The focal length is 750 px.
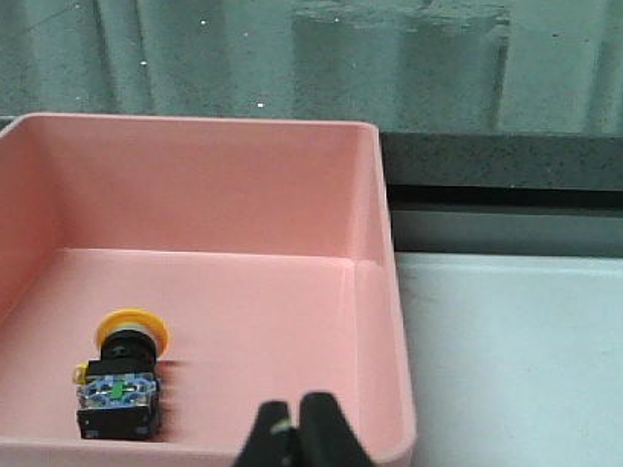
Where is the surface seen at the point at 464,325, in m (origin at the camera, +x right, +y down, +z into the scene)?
(0.096, 0.058, 0.473)

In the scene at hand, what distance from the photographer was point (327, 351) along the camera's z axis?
17.15 inches

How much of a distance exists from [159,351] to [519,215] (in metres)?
0.28

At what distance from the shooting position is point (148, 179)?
0.52m

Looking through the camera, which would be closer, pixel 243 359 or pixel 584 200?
pixel 243 359

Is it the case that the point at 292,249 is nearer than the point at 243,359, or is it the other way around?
the point at 243,359

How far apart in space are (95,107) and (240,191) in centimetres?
12.9

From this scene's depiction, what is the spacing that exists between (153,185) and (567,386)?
0.29 meters

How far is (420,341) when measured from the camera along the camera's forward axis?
456mm

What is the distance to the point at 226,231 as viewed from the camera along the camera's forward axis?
53.2 centimetres

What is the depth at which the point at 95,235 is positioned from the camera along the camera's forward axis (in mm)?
537

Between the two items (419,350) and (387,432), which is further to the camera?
(419,350)

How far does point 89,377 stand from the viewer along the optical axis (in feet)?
1.18

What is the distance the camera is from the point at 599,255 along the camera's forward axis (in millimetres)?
563

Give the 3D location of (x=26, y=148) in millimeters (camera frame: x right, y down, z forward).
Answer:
(-188, -56, 494)

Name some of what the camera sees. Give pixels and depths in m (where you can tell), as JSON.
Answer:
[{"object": "button", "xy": [121, 379], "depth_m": 0.359}, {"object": "pink bin", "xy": [373, 284]}]

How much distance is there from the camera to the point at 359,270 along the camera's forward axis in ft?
1.57

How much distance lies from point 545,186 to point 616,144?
52 mm
